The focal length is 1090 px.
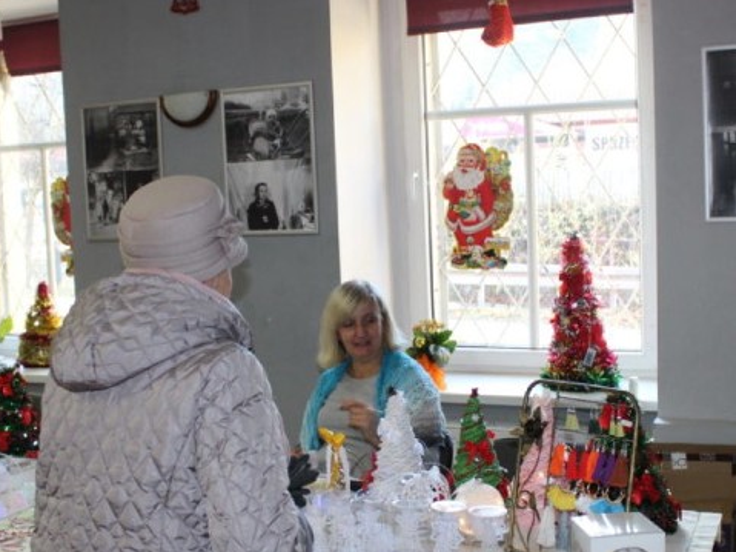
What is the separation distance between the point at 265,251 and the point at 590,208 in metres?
1.37

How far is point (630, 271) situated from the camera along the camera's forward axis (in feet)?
14.5

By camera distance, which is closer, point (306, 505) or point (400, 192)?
point (306, 505)

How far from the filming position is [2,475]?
2846 millimetres

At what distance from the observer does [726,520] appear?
11.8 feet

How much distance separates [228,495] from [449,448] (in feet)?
5.75

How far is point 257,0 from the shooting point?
180 inches

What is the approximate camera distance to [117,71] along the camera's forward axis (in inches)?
194

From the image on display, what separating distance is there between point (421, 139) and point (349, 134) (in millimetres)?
370

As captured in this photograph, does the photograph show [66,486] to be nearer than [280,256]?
Yes

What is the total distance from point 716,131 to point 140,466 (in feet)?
8.82

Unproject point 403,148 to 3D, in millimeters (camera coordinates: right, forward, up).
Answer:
(153, 4758, 552)

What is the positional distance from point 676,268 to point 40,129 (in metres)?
3.50

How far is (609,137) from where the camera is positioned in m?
4.43

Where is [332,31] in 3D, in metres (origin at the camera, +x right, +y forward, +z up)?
(-0.14, 4.42, 0.98)

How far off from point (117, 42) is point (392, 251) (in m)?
1.54

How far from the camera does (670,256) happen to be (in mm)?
3852

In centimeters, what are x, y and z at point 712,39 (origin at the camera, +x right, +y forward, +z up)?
(117, 374, 80)

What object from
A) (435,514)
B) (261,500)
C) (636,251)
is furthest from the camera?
(636,251)

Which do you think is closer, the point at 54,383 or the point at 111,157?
the point at 54,383

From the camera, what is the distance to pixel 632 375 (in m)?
4.41

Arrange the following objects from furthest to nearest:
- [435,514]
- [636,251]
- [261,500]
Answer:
[636,251], [435,514], [261,500]

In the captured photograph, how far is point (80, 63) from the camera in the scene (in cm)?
503
